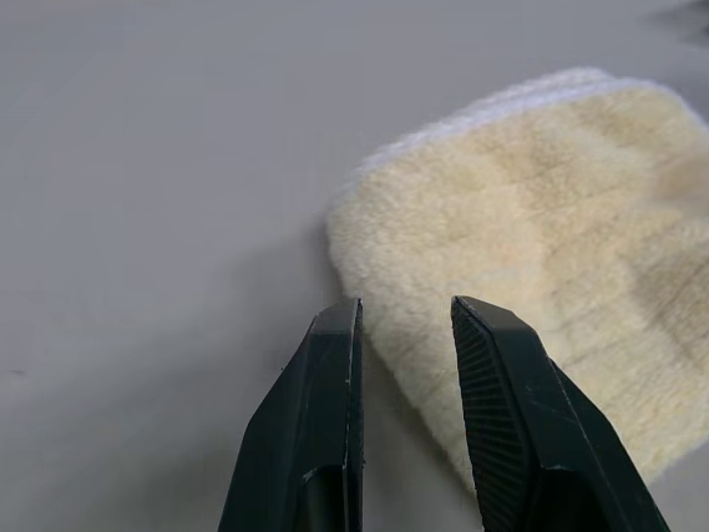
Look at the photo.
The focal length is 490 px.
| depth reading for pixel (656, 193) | 0.166 m |
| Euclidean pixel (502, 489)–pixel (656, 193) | 0.141 m |
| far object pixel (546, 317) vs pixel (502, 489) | pixel (546, 317) |
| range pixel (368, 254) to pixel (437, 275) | 0.020 m |
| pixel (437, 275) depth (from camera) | 0.135 m |
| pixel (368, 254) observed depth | 0.135 m |
